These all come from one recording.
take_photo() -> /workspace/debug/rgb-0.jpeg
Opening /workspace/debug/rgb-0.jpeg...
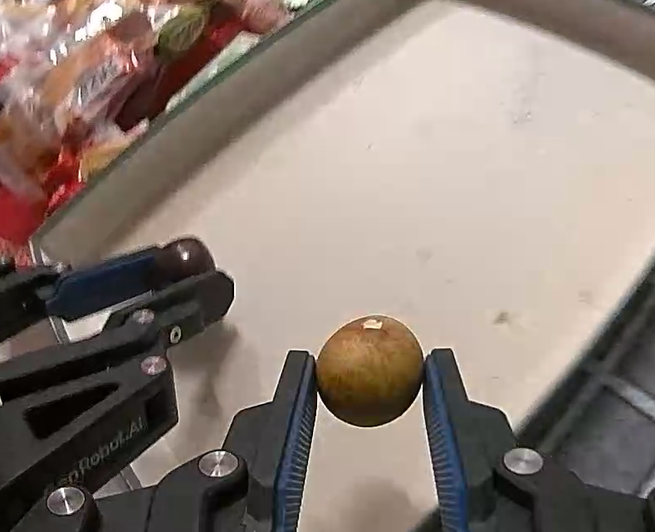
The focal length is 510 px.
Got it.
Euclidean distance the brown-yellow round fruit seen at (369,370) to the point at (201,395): 4.3 inches
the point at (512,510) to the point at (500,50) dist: 9.1 inches
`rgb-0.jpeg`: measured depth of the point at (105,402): 4.1 inches
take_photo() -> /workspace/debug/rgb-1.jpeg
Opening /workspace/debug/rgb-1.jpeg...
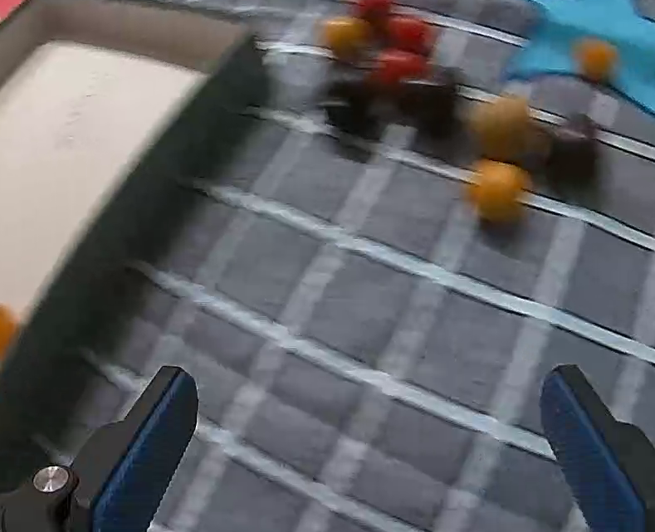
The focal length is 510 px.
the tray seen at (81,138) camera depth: 9.4 inches
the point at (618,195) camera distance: 6.9 inches
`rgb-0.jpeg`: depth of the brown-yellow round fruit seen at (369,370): 4.3 inches
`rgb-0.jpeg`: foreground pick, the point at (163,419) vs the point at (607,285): The point at (163,419)
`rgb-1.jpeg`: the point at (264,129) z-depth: 8.7 inches
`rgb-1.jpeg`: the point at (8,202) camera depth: 9.1 inches
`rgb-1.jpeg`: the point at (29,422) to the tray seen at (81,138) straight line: 5.7 inches
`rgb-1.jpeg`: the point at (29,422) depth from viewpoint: 7.2 inches
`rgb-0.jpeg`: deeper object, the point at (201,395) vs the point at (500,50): The point at (500,50)
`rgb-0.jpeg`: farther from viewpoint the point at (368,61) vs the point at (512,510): The point at (368,61)
